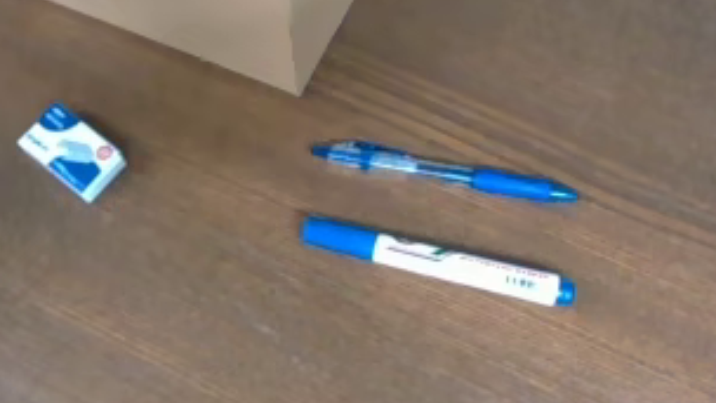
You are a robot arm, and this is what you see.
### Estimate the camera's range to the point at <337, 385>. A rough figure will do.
0.37 m

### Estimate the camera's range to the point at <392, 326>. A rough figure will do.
0.39 m

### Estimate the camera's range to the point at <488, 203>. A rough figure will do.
0.41 m

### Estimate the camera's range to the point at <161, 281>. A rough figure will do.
0.39 m

